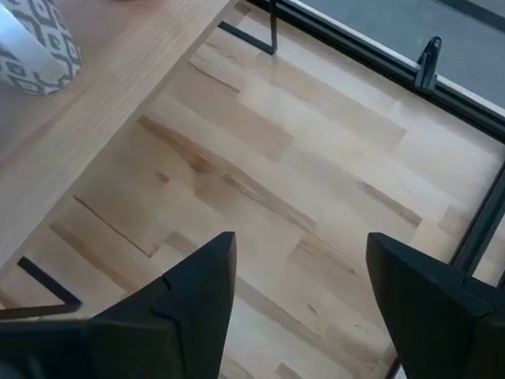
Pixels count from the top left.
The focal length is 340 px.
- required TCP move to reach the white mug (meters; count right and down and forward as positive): (-0.172, -0.071, 0.126)
